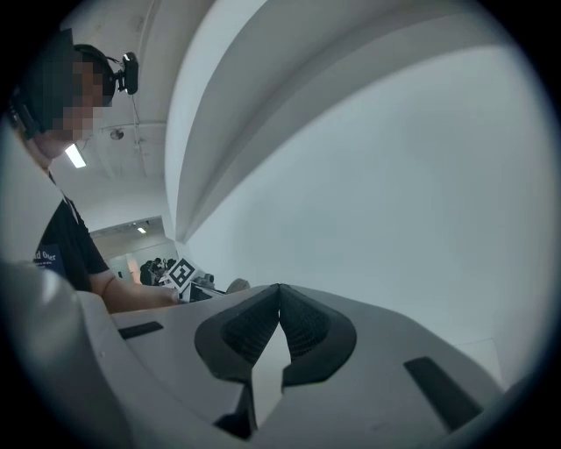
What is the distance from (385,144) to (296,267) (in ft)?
1.24

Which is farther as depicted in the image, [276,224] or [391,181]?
[276,224]

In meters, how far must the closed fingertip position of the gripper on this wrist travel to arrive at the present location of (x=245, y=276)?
0.63

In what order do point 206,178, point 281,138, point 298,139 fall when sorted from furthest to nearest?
1. point 206,178
2. point 281,138
3. point 298,139

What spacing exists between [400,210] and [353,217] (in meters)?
0.09

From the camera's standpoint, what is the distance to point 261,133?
37.9cm

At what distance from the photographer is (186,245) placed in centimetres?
244.0

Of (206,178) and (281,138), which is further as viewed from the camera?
(206,178)

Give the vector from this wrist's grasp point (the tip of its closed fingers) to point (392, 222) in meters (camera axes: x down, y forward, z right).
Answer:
(-0.054, 0.089, 0.207)

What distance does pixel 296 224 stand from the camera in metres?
0.36

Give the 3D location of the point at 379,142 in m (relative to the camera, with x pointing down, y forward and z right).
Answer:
(-0.144, 0.181, 0.177)

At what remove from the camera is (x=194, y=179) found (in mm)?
635

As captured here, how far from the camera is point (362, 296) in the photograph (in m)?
0.25

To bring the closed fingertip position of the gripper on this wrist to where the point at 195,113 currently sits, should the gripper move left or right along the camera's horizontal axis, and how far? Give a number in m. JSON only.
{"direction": "left", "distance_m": 0.236}

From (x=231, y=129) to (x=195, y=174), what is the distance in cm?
32.6

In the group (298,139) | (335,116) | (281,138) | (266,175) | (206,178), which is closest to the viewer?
(335,116)

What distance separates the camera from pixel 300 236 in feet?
1.18

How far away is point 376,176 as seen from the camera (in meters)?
0.20

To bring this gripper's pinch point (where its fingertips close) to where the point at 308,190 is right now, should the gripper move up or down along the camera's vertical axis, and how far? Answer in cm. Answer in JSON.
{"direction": "up", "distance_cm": 13.2}

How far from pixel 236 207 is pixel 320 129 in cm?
45.4

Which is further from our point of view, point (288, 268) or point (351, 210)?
point (288, 268)

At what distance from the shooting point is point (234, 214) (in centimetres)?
59.9

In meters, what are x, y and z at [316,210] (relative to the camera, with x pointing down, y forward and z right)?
(-0.031, 0.307, 0.087)

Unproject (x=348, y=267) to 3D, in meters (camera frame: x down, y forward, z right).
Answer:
(0.103, 0.273, 0.155)

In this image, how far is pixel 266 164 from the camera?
1.300 feet

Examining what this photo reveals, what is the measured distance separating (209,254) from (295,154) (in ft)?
3.82

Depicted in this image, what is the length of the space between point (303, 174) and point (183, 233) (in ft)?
7.97
